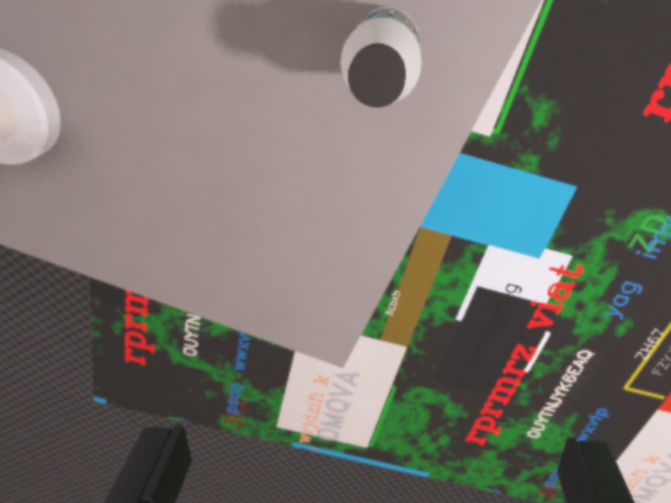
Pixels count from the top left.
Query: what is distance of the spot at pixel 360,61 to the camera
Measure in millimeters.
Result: approximately 260 mm
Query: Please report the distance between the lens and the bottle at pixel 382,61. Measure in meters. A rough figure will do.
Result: approximately 0.26 m
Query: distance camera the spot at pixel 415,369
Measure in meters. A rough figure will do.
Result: approximately 0.53 m
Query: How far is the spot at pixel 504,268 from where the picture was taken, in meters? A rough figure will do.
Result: approximately 0.46 m
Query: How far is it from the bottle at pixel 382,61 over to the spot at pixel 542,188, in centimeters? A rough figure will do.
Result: approximately 22 cm
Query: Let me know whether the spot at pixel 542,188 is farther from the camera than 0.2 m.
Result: yep
